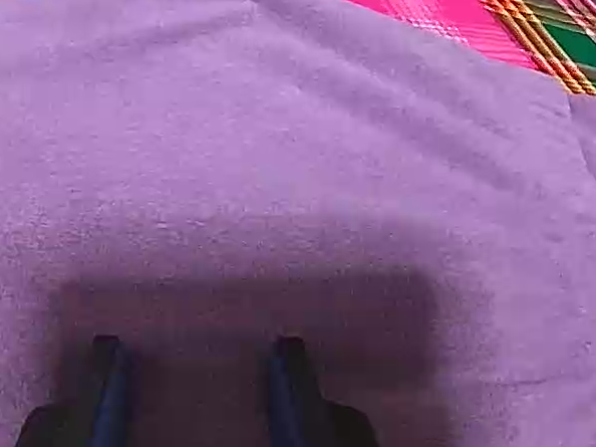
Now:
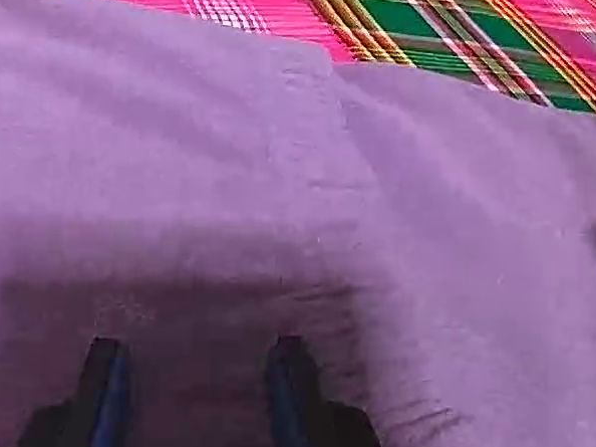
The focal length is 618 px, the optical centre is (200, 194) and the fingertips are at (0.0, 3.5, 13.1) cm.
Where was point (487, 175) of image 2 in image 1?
out of view
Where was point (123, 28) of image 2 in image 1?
[392, 44]
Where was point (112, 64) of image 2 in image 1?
[389, 81]
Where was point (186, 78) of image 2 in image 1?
[455, 103]
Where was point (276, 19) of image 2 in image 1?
[479, 41]
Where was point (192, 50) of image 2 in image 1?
[454, 74]
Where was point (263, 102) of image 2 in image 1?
[521, 133]
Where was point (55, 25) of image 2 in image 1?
[325, 34]
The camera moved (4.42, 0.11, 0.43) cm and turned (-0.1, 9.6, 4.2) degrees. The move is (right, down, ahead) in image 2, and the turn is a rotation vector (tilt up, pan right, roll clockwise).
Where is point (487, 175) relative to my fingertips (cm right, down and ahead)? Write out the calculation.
In image 1: out of view, so can't triangulate
Estimated depth ~ 19.7 cm
Right of the camera ~ 9.9 cm
Down from the camera ~ -0.7 cm
From the fingertips = (right, down, depth) - fingertips = (9.9, -0.7, 19.7) - (0.0, 3.5, 13.1) = (9.9, -4.2, 6.6) cm
Between the fingers? no
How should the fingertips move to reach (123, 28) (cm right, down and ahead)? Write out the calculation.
In image 1: (392, 44)
Lens distortion: large, but it mostly cancels out here
Without the rotation = (392, 44) rotated by (0.1, -9.6, -4.2) degrees = (272, 39)
Disparity in x = 272 - 123 = 149 px
Pixels from centre = 272 - 200 = 72 px
Depth = (focal length * move right - pixels from centre * move ahead) / disparity = (618 * 4.42 - 72 * 0.43) / 149 = (2731.56 - 30.96) / 149 = 2700.6 / 149 = 18.1 cm
Right of the camera = (x - centre x) * depth / focal length = (123 - 200) * 18.1 / 618 = -2.3 cm
Down from the camera = (y - centre y) * depth / focal length = (28 - 194) * 18.1 / 618 = -4.9 cm
From the fingertips = (right, down, depth) - fingertips = (-2.3, -4.9, 18.1) - (0.0, 3.5, 13.1) = (-2.3, -8.4, 5.0) cm
Between the fingers? no
